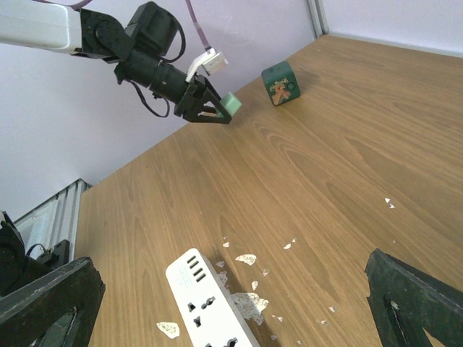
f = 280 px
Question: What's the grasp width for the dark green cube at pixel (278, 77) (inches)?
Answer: 2.2in.

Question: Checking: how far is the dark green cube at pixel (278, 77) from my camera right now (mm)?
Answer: 511mm.

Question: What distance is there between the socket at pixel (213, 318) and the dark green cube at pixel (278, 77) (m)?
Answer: 0.407m.

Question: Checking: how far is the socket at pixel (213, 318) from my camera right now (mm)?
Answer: 277mm.

